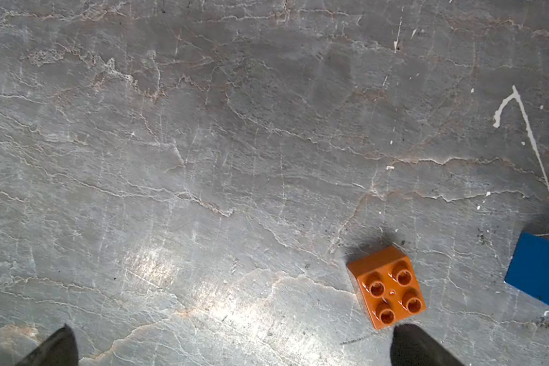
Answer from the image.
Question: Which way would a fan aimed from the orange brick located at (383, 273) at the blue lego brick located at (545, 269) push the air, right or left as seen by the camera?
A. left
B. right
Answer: B

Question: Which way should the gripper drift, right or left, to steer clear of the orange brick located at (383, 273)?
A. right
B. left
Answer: B

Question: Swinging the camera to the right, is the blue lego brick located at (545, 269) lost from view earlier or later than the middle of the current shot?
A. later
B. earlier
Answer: A

